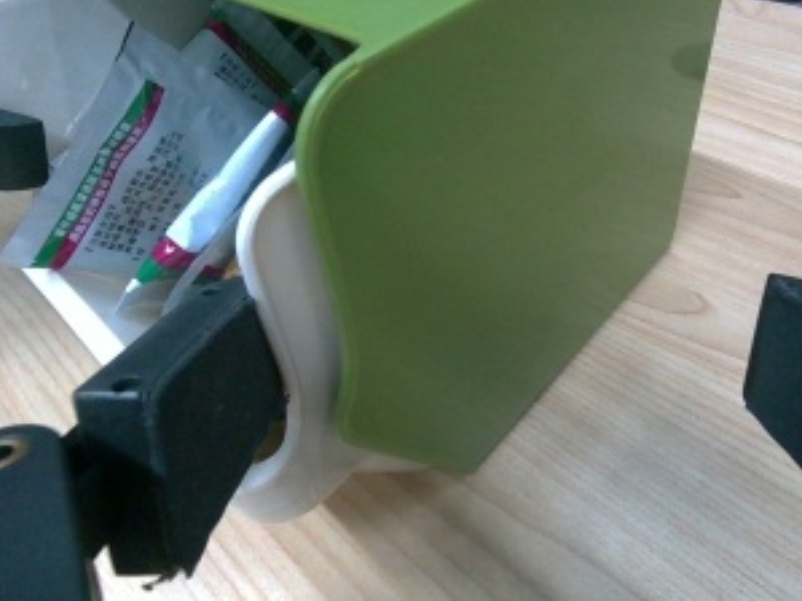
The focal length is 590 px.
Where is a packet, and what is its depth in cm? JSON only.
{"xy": [164, 124], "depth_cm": 17.0}
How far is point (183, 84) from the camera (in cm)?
17.0
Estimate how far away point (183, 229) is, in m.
0.165
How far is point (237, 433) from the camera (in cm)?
7.8
